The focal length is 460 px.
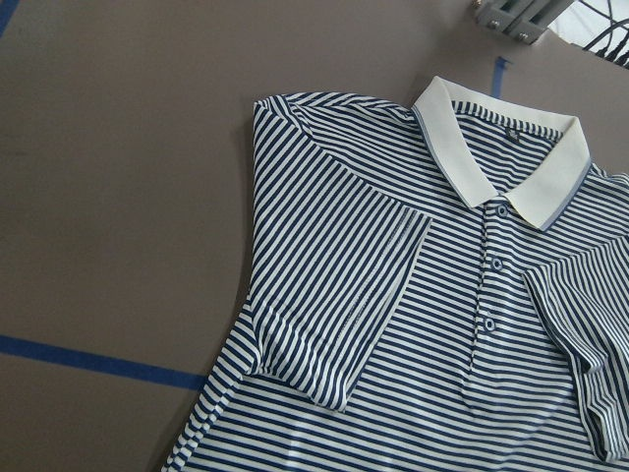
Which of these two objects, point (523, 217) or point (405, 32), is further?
point (405, 32)

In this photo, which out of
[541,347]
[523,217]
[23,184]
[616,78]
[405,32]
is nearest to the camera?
[23,184]

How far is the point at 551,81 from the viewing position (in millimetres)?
462

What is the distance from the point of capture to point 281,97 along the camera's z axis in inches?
14.15

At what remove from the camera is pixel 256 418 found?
0.985 ft

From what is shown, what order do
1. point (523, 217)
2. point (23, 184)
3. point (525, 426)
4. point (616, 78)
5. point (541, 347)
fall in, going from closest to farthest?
point (23, 184) → point (525, 426) → point (541, 347) → point (523, 217) → point (616, 78)

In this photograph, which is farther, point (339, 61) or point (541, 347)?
point (339, 61)

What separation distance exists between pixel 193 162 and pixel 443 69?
25.0cm

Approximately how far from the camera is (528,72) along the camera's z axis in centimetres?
45.6

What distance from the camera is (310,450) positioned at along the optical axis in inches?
11.92

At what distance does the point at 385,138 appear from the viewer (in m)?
0.387

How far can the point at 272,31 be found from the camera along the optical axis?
383mm

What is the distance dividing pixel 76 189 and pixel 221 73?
0.141 metres

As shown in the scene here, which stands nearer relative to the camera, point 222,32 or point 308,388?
point 308,388

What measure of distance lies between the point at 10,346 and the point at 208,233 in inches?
5.39

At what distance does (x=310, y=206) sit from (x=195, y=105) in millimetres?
115

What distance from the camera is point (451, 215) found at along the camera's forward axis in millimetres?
382

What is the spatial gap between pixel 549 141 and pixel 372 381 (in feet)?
0.938

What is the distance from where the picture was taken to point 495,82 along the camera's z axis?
44.1 cm

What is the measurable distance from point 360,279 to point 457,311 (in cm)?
8.3

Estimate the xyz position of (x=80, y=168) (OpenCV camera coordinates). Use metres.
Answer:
(-0.160, -0.048, 0.310)

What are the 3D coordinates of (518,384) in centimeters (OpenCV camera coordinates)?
(15.7, 11.3, 35.2)

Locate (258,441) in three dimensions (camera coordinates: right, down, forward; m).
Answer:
(-0.036, 0.131, 0.296)
